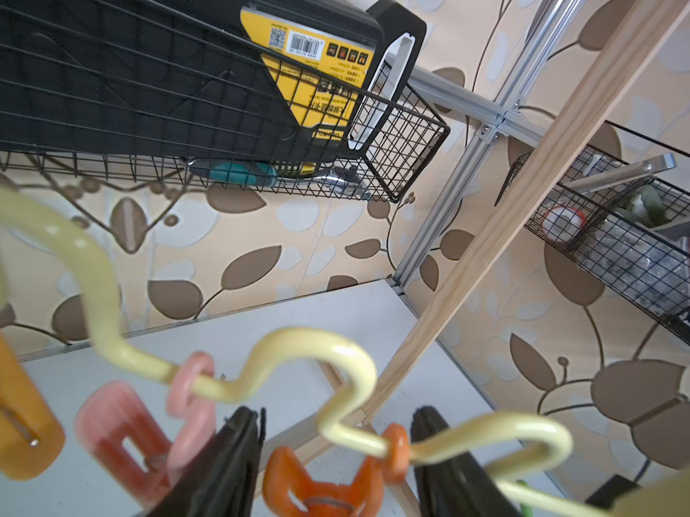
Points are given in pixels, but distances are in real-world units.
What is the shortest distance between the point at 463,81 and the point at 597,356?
0.500 metres

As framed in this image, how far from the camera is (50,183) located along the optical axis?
27.6 centimetres

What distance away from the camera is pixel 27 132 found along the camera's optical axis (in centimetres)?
12.5

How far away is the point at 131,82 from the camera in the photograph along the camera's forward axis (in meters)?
0.129

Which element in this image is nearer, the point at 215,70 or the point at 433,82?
the point at 215,70

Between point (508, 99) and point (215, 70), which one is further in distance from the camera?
point (508, 99)

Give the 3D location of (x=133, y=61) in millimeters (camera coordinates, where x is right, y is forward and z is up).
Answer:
(-94, 125, 82)

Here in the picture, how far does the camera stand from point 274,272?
530 millimetres

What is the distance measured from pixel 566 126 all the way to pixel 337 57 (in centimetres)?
15.9

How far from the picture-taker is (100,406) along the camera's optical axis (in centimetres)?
8.7

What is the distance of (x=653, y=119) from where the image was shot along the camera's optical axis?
0.433 meters

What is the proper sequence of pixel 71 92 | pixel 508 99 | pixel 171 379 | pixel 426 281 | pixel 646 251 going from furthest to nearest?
pixel 426 281 → pixel 508 99 → pixel 646 251 → pixel 71 92 → pixel 171 379

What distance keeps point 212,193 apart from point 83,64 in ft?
0.863

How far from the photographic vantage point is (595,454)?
526 mm

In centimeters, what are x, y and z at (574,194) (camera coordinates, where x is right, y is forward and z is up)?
(30.2, 38.9, 7.9)

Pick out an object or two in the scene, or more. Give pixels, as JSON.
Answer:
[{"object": "pink pin", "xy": [125, 430]}, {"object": "orange pin", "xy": [322, 485]}, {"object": "hanger", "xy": [309, 340]}]

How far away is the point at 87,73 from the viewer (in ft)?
0.395

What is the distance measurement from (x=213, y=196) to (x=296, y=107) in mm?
245
